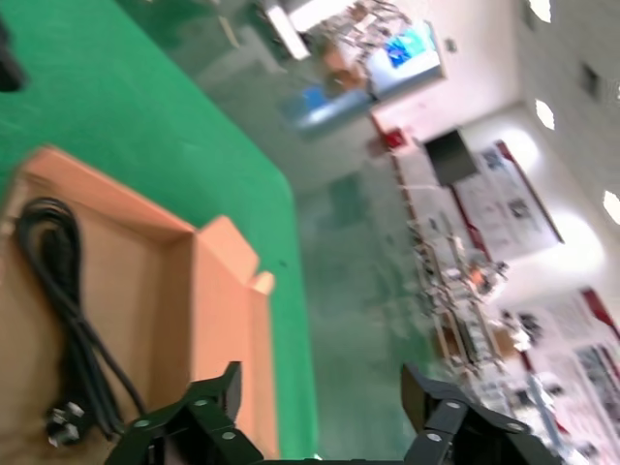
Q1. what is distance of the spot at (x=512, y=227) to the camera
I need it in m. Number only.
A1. 5.44

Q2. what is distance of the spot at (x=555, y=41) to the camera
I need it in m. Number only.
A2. 4.65

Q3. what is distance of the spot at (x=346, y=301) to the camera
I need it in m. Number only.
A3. 3.08

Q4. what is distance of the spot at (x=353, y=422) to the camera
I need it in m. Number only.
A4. 2.43

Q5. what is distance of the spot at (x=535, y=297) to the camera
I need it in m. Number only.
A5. 4.86

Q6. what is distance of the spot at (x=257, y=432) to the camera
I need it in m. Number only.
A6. 0.48

